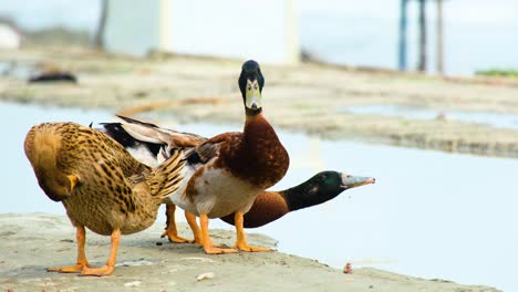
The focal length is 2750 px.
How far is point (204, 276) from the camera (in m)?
13.723
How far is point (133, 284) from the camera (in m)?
13.422
